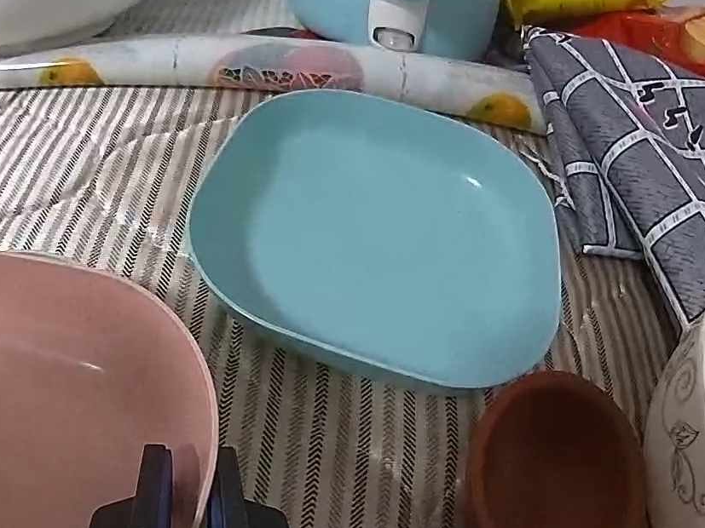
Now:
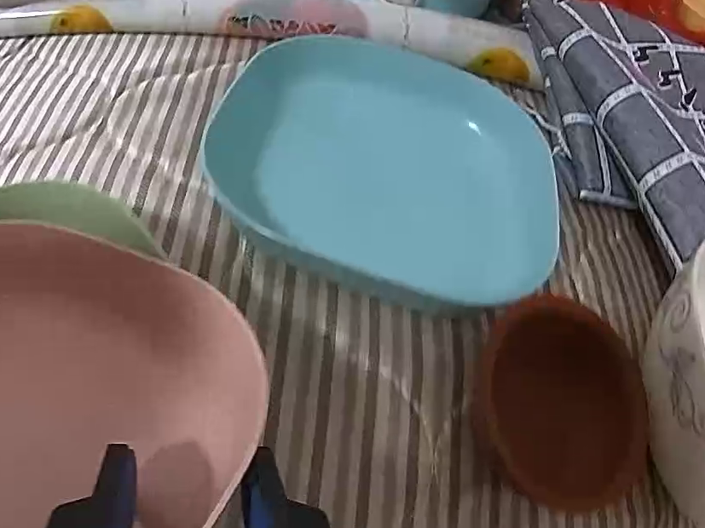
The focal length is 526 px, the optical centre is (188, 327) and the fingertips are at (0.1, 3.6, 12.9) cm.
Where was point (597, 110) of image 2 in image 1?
[601, 159]
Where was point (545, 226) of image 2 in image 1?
[546, 290]
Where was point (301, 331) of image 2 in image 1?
[289, 416]
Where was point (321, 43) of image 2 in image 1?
[315, 97]
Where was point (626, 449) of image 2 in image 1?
[624, 524]
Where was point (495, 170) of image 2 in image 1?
[495, 231]
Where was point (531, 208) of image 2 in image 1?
[532, 271]
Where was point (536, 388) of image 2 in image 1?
[532, 466]
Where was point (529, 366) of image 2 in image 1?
[525, 443]
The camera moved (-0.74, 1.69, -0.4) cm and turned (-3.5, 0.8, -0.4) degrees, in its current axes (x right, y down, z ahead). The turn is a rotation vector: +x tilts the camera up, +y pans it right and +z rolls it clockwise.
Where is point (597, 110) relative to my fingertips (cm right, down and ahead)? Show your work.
Same point in image 1: (601, 159)
Lens distortion: too large to triangulate
Estimated depth ≈ 17.9 cm
Right of the camera ≈ 19.6 cm
Down from the camera ≈ -10.5 cm
From the fingertips = (right, down, depth) - fingertips = (19.6, -10.5, 17.9) - (0.1, 3.6, 12.9) = (19.5, -14.1, 5.0) cm
Would the fingertips close on that exact spot? no
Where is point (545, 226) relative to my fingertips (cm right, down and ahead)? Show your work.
Same point in image 1: (546, 290)
Lens distortion: too large to triangulate
Estimated depth ≈ 16.6 cm
Right of the camera ≈ 13.7 cm
Down from the camera ≈ -3.9 cm
From the fingertips = (right, down, depth) - fingertips = (13.7, -3.9, 16.6) - (0.1, 3.6, 12.9) = (13.6, -7.5, 3.7) cm
Would the fingertips close on that exact spot? no
